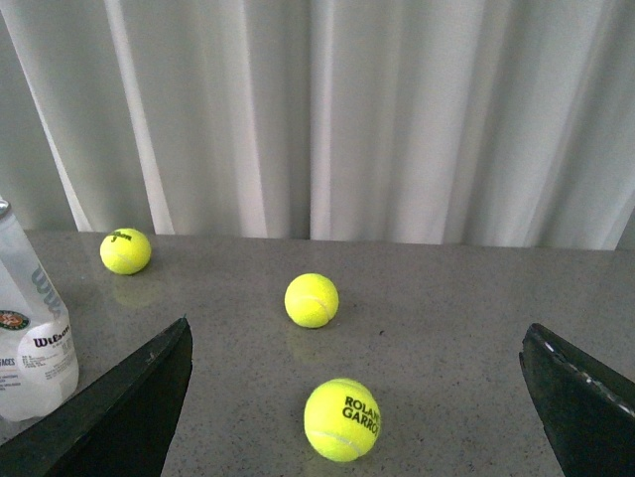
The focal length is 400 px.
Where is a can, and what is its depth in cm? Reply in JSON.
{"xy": [31, 339], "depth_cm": 34.2}
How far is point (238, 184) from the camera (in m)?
0.67
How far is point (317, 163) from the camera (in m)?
0.63
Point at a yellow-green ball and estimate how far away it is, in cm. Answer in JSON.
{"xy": [342, 418], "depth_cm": 32.0}
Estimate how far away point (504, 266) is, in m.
0.64
